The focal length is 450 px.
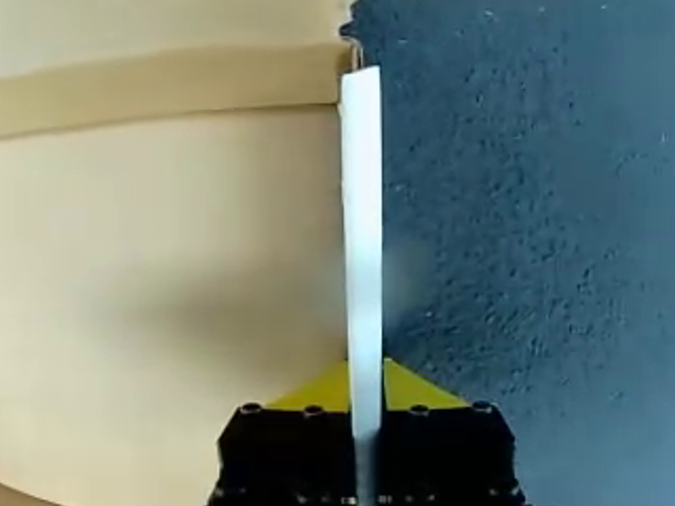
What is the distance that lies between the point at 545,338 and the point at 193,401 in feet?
0.320

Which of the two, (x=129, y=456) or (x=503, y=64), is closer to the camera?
(x=503, y=64)

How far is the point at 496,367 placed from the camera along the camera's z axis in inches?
4.35

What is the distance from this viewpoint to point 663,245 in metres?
0.101

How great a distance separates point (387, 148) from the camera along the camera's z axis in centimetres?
9.8

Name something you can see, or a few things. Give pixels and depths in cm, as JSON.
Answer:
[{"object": "bare black counter", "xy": [640, 125], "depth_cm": 9.3}, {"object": "cardboard box", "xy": [114, 273], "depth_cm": 10.8}]

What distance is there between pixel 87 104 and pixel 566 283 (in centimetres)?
13.3

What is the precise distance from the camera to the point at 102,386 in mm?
117

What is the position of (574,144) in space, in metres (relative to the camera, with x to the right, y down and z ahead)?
(0.058, -0.026, 0.096)

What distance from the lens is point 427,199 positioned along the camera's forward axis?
10.0cm

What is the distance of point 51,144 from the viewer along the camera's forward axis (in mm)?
101

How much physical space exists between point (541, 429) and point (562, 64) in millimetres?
102

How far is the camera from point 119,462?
124 millimetres

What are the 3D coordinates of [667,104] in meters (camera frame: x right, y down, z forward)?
(0.089, -0.039, 0.091)

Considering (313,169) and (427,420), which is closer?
(427,420)

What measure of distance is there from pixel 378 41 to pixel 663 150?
0.082 metres

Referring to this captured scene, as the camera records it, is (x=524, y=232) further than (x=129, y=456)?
No

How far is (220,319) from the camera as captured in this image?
0.110 metres
